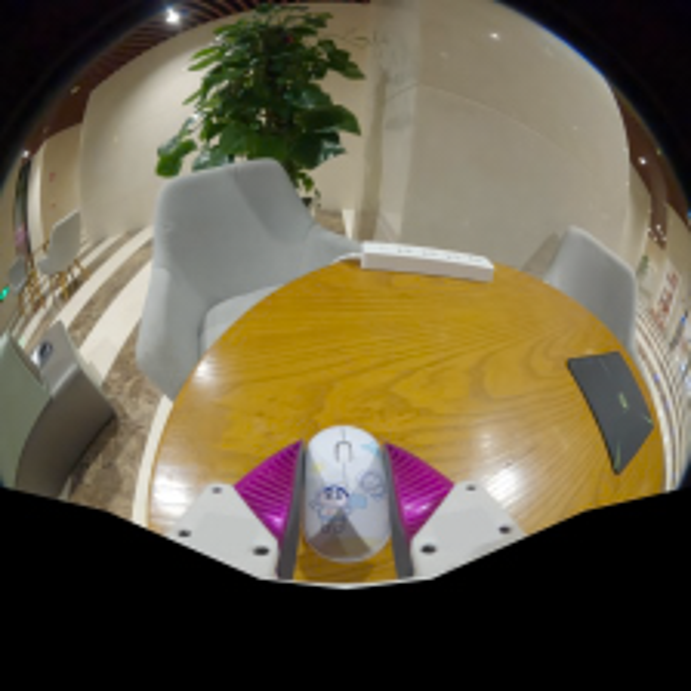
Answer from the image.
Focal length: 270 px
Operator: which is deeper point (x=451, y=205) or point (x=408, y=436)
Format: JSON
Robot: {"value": "point (x=451, y=205)"}
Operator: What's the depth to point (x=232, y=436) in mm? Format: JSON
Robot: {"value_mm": 199}
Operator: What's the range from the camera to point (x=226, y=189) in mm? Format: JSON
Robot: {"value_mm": 725}
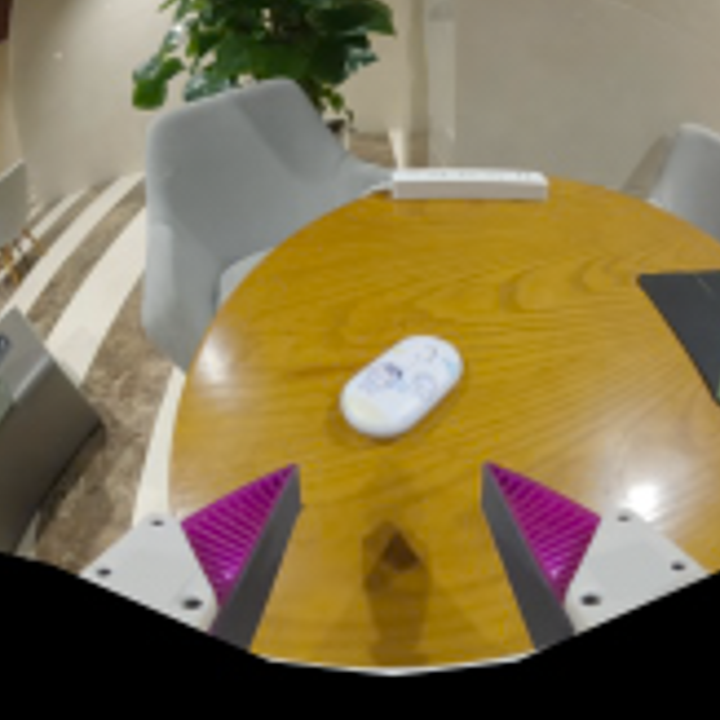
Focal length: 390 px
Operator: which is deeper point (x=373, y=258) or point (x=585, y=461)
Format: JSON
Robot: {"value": "point (x=373, y=258)"}
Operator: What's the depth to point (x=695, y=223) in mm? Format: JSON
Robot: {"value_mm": 737}
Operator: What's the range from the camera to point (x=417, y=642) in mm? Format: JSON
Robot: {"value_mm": 180}
